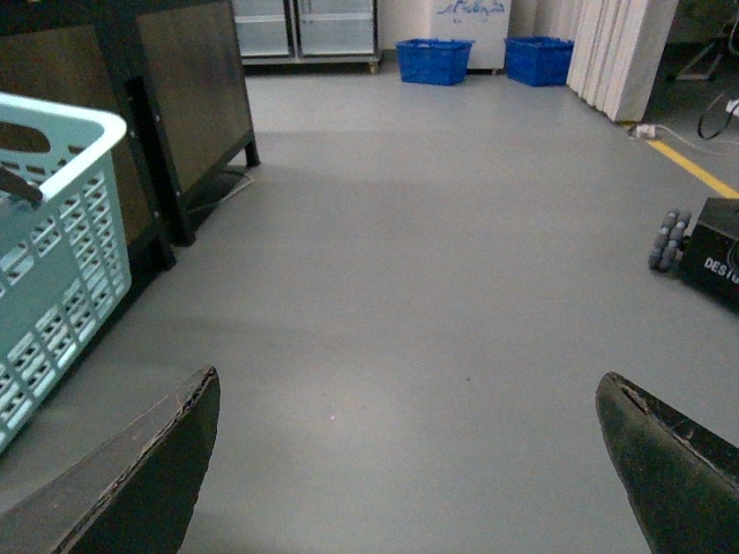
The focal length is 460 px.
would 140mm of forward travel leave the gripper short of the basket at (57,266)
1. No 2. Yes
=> 2.
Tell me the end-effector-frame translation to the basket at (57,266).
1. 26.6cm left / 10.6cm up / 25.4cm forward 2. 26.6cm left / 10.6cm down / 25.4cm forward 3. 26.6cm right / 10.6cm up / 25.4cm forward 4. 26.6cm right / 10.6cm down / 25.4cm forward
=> 2.
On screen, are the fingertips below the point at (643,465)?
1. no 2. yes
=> 1.
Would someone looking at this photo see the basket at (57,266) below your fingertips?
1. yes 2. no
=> 2.
